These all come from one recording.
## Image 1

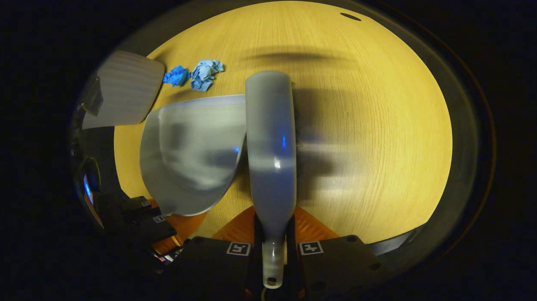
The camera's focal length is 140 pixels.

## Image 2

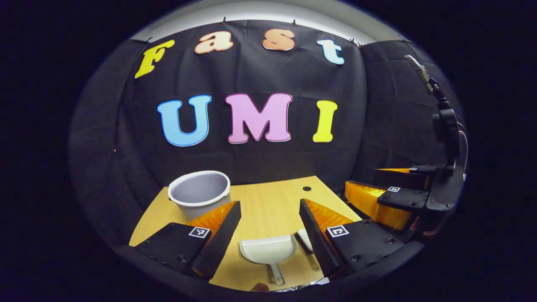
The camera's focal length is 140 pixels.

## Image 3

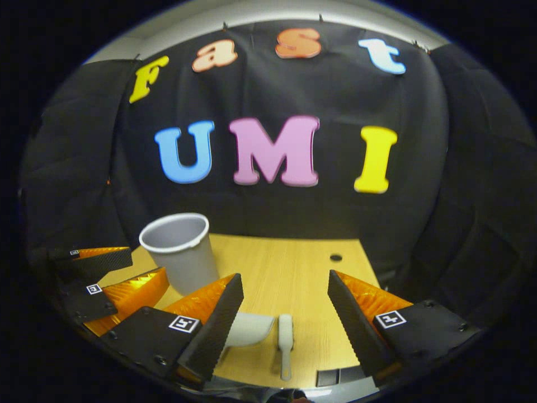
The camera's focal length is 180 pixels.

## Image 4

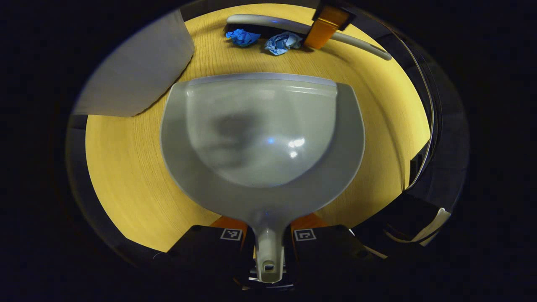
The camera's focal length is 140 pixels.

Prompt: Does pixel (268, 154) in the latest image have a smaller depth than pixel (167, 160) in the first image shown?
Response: yep

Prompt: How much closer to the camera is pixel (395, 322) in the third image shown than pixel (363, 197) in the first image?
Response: 83 millimeters

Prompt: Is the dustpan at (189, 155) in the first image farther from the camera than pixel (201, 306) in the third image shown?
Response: yep

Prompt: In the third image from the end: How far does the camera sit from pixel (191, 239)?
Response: 53 millimeters

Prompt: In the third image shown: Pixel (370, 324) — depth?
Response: 57 millimeters

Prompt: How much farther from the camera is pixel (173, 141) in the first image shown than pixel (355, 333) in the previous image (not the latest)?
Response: 131 millimeters

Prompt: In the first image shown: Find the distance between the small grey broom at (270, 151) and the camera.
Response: 91 millimeters

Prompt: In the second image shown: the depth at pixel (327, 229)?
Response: 67 millimeters

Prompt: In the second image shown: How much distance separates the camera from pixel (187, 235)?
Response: 55 millimeters

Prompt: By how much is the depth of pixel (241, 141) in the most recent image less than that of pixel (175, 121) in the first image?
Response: 60 millimeters

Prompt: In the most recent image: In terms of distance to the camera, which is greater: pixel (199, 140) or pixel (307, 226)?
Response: pixel (199, 140)

